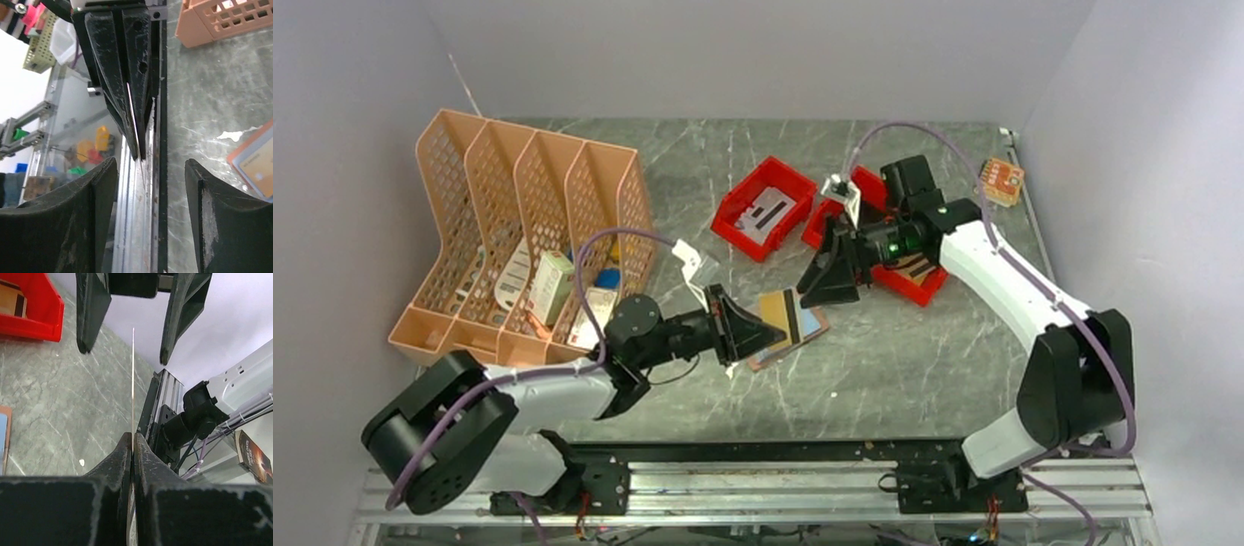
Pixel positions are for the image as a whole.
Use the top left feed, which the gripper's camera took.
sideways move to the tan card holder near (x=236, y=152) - 0.114 m to the right
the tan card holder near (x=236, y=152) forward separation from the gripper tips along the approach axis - 0.104 m
